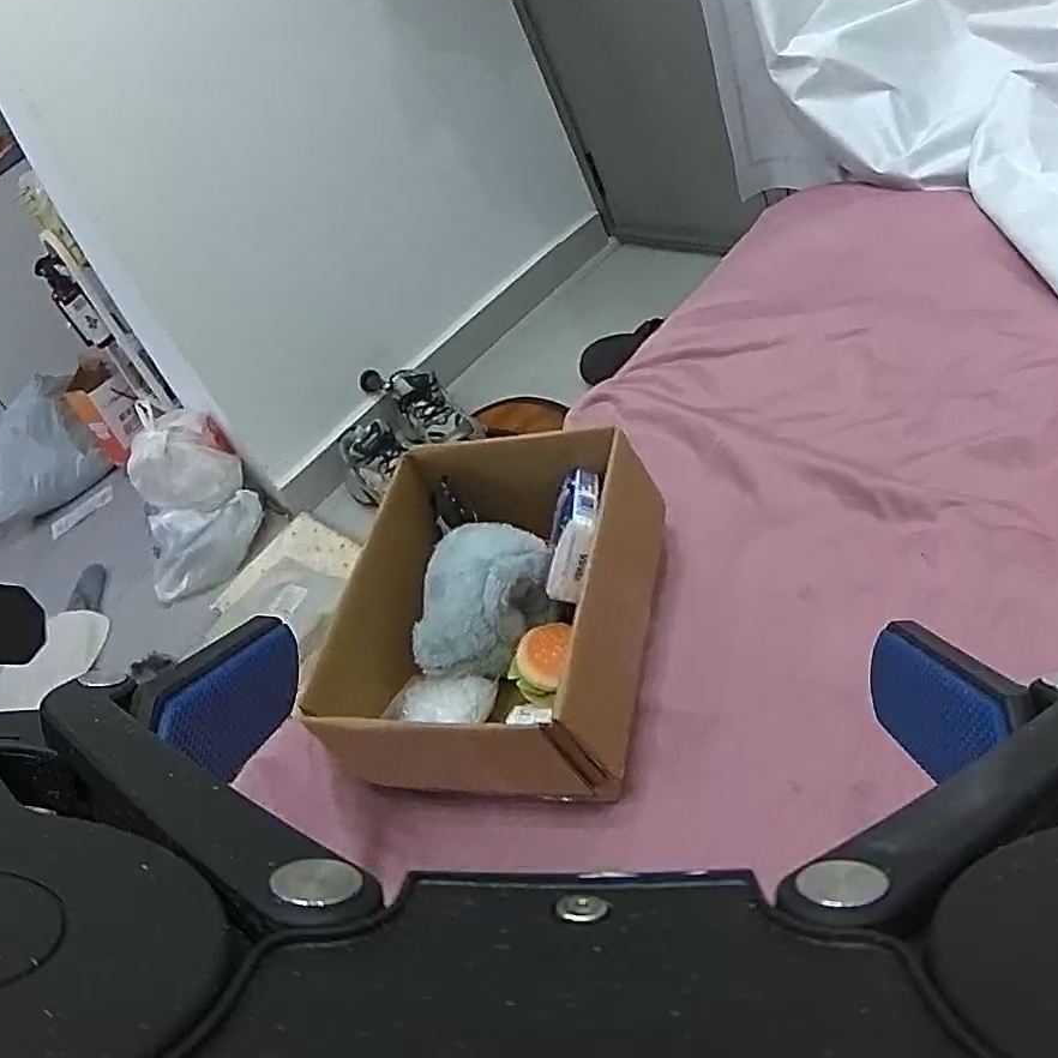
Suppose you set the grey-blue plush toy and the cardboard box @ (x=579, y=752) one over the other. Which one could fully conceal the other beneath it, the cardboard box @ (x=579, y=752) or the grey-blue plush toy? the cardboard box
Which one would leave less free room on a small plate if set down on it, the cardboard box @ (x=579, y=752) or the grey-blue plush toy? the cardboard box
